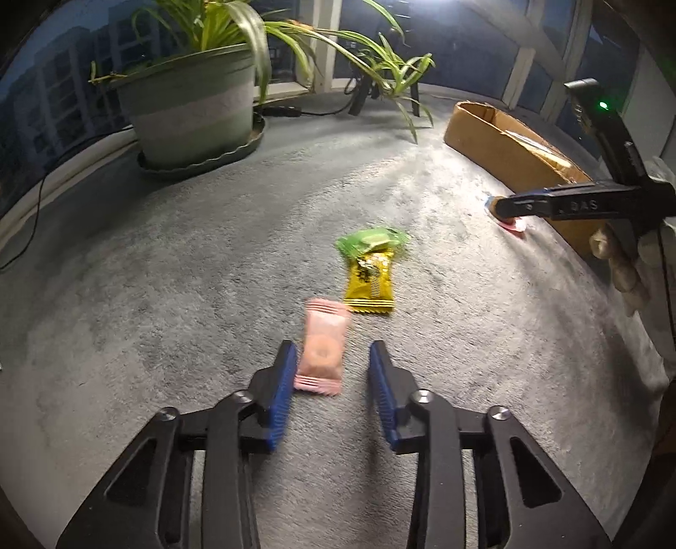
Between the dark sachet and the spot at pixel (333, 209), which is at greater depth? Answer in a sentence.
I'd need a view that shows the dark sachet, and this one doesn't.

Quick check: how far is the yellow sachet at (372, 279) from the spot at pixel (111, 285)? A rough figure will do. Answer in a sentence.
The distance separating the yellow sachet at (372, 279) and the spot at pixel (111, 285) is roughly 7 inches.

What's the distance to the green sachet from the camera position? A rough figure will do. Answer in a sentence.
In this image, the depth of the green sachet is roughly 6 inches.

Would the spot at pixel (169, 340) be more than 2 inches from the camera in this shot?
yes

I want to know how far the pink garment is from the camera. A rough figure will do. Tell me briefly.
I can't spot any pink garment.

